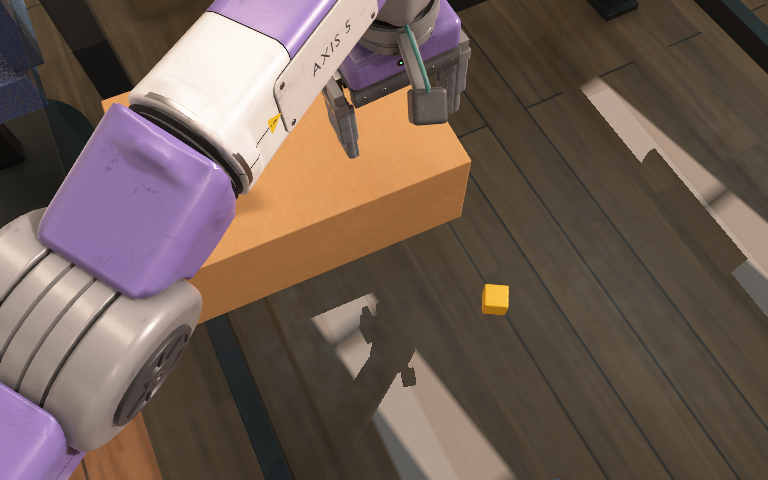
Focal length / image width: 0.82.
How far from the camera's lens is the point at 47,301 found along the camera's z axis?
276 mm

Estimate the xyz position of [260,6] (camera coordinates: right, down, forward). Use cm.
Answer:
(-6.2, -11.7, 31.7)

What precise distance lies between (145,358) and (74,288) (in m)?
0.04

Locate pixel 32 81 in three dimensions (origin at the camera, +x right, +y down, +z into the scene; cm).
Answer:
(-72.4, -32.6, 129.7)

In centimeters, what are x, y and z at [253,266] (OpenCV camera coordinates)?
(-14.4, 2.9, 69.3)

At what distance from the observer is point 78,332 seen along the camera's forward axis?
0.901 ft

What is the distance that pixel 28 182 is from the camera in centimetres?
166.8

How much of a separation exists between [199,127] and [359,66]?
7.97 inches

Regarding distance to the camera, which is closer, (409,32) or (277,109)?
(277,109)

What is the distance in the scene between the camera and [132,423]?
147.3 centimetres

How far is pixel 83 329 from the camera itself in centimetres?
27.6

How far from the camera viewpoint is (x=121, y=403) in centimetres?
29.2

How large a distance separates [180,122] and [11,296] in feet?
0.34

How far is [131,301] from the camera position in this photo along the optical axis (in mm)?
287

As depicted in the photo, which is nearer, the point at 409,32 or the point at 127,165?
the point at 127,165

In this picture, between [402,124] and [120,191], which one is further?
[402,124]

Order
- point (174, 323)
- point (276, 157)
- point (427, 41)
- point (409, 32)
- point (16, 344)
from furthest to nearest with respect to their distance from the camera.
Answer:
point (276, 157) > point (427, 41) > point (409, 32) > point (174, 323) > point (16, 344)

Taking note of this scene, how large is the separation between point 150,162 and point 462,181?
1.620 ft

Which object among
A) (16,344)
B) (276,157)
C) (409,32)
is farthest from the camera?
(276,157)

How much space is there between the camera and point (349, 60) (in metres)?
0.46

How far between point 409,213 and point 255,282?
197mm

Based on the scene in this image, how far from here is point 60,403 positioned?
275 millimetres

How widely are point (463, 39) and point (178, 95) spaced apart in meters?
0.29
